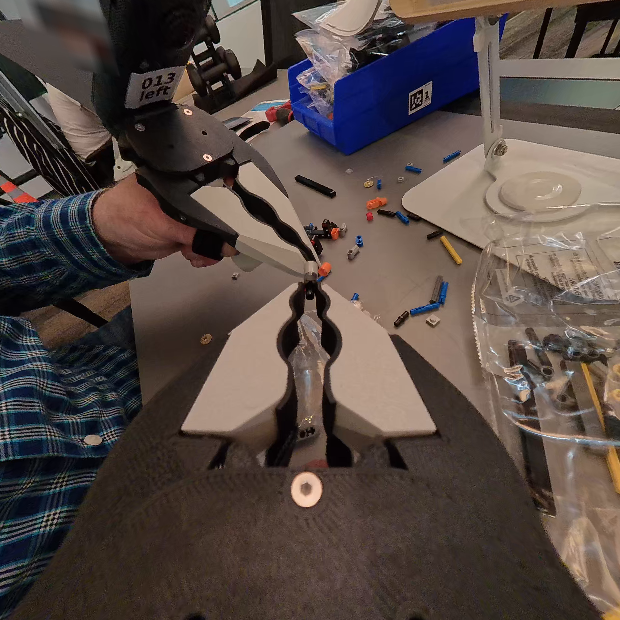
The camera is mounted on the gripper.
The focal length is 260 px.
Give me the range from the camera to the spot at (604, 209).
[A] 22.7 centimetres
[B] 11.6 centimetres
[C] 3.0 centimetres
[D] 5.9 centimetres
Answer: A
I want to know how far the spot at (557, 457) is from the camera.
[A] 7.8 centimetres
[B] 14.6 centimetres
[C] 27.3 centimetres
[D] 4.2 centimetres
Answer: B
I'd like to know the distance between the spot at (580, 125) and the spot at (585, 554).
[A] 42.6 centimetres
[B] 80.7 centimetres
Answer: A
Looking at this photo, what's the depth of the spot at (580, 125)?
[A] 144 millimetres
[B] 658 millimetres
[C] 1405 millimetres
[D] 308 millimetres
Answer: D
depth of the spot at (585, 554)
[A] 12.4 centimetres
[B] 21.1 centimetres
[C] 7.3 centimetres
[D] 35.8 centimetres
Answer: A
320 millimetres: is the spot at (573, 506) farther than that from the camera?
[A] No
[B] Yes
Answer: A
